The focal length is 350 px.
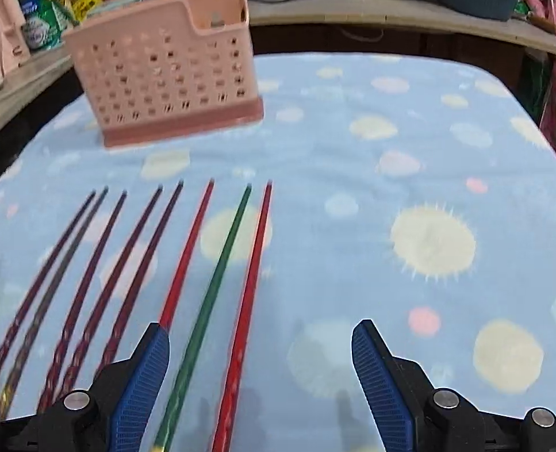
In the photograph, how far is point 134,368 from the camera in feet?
0.278

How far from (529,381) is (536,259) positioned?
93 millimetres

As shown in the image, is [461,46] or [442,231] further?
[461,46]

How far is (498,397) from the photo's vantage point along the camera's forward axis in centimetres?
14.8

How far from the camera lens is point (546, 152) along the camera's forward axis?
11.28 inches

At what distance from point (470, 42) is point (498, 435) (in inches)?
32.82

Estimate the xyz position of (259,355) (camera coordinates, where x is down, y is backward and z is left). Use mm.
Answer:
(71, -188, 10)

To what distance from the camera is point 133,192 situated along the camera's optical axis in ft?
0.983

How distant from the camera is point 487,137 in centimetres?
30.7

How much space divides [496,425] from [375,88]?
0.395 meters

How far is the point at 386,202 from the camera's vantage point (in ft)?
0.840

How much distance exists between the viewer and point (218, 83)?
332mm

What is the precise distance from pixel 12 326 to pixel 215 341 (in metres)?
0.168

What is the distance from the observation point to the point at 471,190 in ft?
0.841

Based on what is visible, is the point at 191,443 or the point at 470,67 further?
the point at 470,67

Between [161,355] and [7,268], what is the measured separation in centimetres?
25.7

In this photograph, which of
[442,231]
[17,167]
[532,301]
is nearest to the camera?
[532,301]

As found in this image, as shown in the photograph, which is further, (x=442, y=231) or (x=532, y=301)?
(x=442, y=231)

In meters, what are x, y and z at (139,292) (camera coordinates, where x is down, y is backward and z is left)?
(0.045, -0.224, 0.093)

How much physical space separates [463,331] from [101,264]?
251 millimetres

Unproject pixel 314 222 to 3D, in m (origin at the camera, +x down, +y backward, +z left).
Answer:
(-0.002, -0.251, -0.026)

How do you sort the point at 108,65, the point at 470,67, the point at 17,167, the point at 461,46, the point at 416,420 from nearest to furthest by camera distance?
the point at 416,420
the point at 108,65
the point at 17,167
the point at 470,67
the point at 461,46

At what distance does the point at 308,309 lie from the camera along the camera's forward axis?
0.204 metres
